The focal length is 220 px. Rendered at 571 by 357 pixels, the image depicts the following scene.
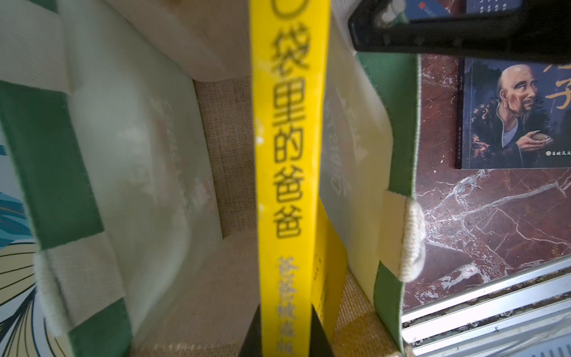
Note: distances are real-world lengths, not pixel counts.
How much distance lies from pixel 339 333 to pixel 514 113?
34.5 cm

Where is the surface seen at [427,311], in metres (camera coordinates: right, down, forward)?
(0.203, 0.178, 0.316)

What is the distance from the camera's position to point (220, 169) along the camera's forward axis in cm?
29.9

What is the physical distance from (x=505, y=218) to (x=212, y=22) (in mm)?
411

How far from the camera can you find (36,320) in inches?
11.44

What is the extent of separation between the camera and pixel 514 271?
303 mm

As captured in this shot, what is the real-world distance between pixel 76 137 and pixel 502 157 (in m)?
0.42

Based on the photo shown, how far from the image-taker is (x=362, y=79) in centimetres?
11.9

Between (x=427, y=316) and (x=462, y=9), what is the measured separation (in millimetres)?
393

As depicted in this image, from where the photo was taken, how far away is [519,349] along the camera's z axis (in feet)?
0.99

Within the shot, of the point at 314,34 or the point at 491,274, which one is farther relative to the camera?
the point at 491,274

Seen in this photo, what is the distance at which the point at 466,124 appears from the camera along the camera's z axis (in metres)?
0.29

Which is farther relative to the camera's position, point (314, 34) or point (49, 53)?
point (49, 53)

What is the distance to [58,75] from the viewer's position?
109 mm

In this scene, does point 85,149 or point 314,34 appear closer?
point 314,34

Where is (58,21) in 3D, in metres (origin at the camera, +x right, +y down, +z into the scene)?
(-0.112, -0.072, 0.111)

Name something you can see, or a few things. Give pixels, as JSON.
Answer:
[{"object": "yellow book", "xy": [287, 158]}]

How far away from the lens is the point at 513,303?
0.30 m
